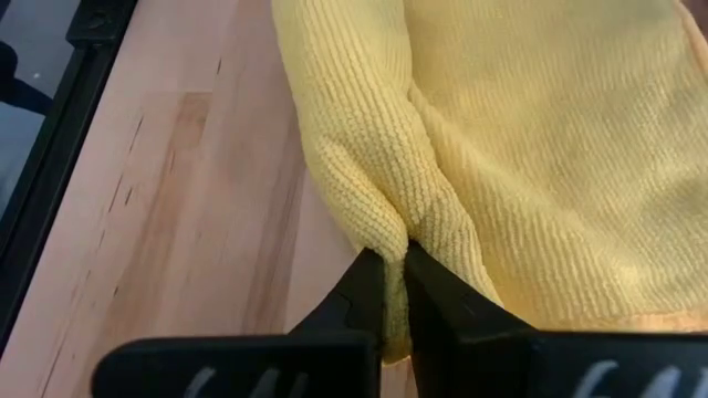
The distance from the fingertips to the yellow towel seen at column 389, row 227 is 1.5 centimeters.
